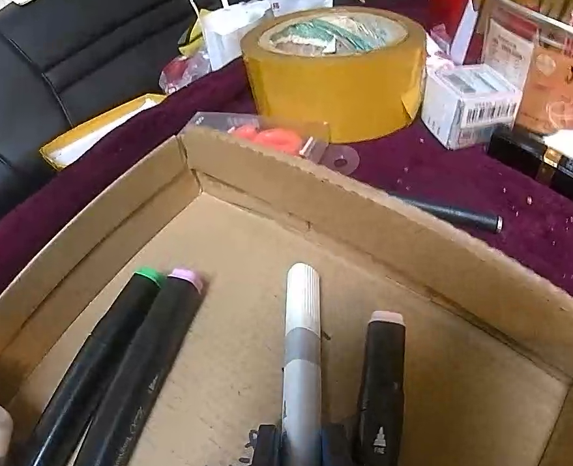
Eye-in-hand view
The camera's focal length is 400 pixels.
straight-line distance the black lipstick tube at (551, 170) to the yellow tape roll at (336, 66) = 12.3 cm
farther from lens, the tray at (498, 393) or the yellow tape roll at (336, 66) = the yellow tape roll
the spot at (476, 16) compared to the black lipstick tube at (551, 170), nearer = the black lipstick tube at (551, 170)
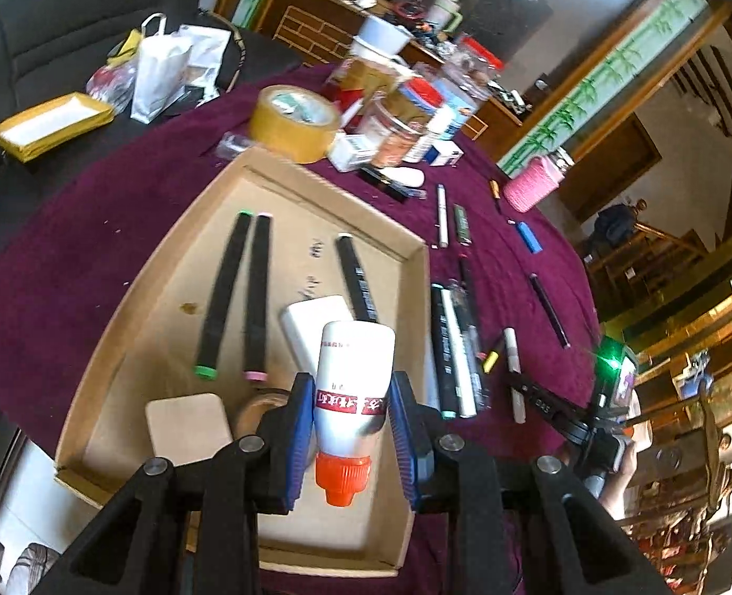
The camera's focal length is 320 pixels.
straight-line distance the white glue bottle at (350, 378) to the spot at (570, 156) = 151.3 cm
farther from lens, the cardboard tray at (153, 305) or the spot at (401, 26) = the spot at (401, 26)
the beige block at (187, 423) compared to the white glue bottle at (350, 378), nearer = the white glue bottle
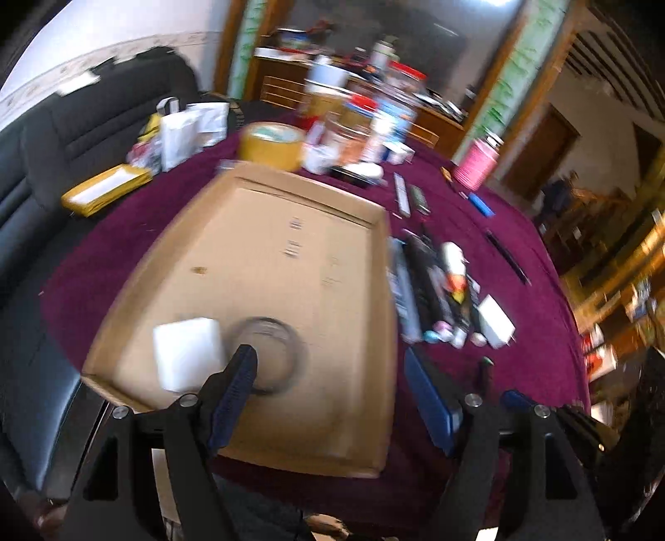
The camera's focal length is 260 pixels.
straight-line distance the white box at (187, 354) to the shallow cardboard tray at (265, 233) = 16.6 cm
farther from lens, the shallow cardboard tray at (265, 233) or the yellow tape roll at (272, 146) = the yellow tape roll
the spot at (477, 320) compared to the white box at (187, 354), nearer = the white box at (187, 354)
